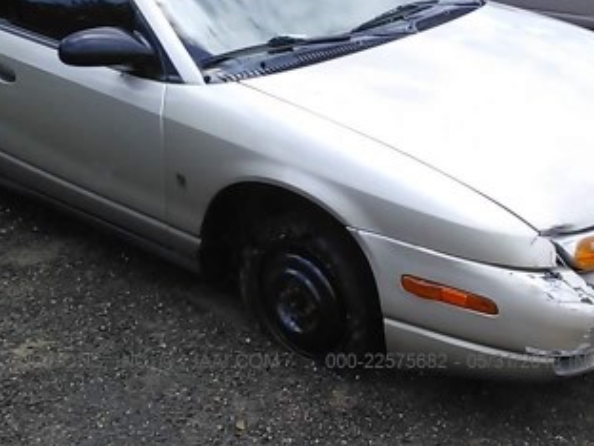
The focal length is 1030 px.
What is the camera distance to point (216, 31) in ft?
11.7

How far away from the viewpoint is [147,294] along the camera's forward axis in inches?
157

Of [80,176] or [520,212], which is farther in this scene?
[80,176]

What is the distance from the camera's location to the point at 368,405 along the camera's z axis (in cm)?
325

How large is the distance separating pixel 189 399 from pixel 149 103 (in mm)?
993

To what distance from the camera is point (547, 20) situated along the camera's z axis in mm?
4229

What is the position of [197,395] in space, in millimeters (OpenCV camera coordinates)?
(-319, 548, 3363)

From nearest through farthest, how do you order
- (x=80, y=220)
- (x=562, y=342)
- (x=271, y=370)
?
(x=562, y=342) < (x=271, y=370) < (x=80, y=220)

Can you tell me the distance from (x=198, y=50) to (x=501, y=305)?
4.53 ft

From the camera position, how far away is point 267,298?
348 centimetres

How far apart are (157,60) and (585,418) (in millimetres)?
1799

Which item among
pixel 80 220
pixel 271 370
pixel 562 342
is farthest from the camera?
pixel 80 220

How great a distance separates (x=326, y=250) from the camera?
10.4 ft

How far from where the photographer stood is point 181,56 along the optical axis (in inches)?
136

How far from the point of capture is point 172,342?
3.67 m

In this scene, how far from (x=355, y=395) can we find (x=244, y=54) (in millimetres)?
1199

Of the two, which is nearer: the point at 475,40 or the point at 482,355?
the point at 482,355

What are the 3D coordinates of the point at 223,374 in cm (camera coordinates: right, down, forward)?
(-24, 50, 346)

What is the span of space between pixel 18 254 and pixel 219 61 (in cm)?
143

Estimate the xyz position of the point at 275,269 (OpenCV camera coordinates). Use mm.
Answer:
(-71, 150, 3382)

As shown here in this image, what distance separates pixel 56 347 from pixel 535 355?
1701mm

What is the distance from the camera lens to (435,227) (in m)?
2.87
